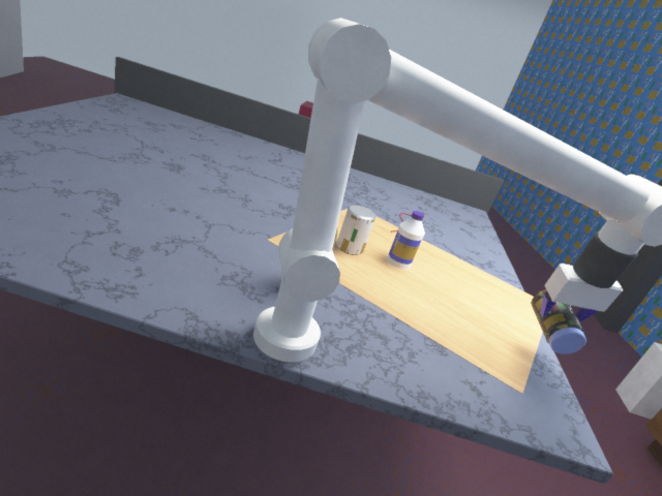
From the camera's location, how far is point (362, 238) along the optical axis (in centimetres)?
108.4

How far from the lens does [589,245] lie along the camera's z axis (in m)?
0.774

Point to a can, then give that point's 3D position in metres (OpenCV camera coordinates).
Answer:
(356,229), at (0.063, -0.045, 1.069)

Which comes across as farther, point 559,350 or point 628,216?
point 559,350

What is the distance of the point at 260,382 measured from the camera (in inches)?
74.53

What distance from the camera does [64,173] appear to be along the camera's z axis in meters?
1.065

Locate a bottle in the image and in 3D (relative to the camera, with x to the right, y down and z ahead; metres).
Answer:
(407, 241), at (0.190, -0.017, 1.081)

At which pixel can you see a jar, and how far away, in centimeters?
[560,327], 82.9 centimeters

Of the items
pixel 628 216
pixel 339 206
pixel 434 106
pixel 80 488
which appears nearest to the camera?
pixel 434 106

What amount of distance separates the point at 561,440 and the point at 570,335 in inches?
7.53

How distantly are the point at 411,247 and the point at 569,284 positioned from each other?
38.4cm

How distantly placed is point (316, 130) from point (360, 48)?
0.115 m

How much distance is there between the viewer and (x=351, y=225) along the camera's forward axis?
1.070 m

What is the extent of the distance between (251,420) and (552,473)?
1340mm

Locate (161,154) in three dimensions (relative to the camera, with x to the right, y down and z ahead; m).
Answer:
(-0.522, -0.289, 1.338)

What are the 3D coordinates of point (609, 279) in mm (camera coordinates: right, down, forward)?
(490, 55, 761)

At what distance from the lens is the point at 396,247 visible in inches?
43.37

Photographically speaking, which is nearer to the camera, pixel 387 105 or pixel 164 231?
pixel 387 105

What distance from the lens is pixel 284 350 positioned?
0.701 meters

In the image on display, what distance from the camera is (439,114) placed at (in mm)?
559
